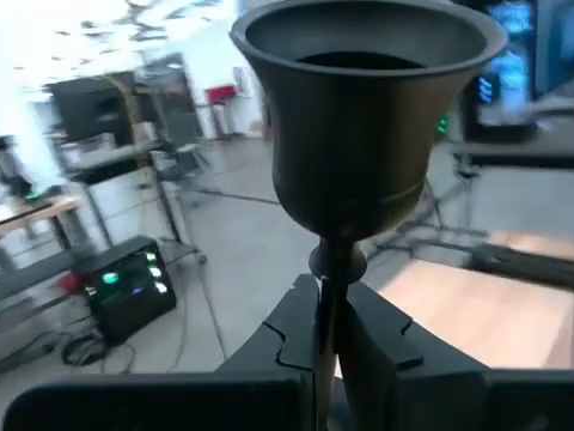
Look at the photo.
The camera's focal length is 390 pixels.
### What's the extra depth of point (138, 152) beyond point (354, 122)? (in cm) Tell me briefly.
249 centimetres.

### Report the depth value at point (504, 193). (in cm) Tell me briefly.
Maybe 281 centimetres.

### Looking at this photo, what's the depth of point (5, 387)? (in cm) Tell me briefly.
It's roughly 207 centimetres from the lens.

### How far apart, point to point, are point (354, 122) and point (504, 193)? (in cm) Tell me briefly.
It's about 316 centimetres.

### Please tell me whether point (353, 53) or point (452, 327) is farther from the camera. Tell me briefly.
It would be point (452, 327).

